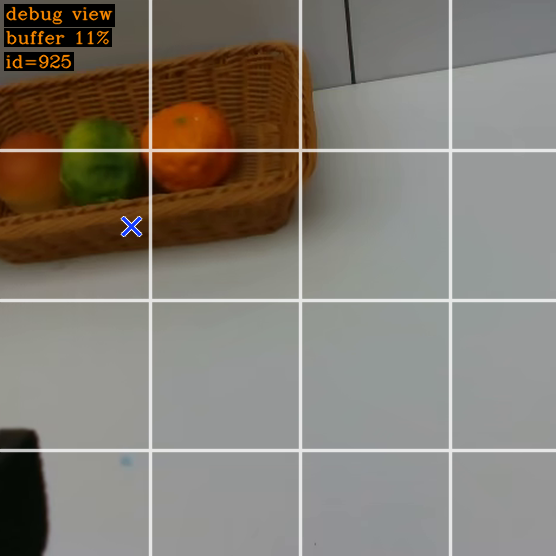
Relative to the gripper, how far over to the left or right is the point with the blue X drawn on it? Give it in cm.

Left: 11.2 centimeters.

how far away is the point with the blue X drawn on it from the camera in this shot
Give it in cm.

51.3 centimeters.

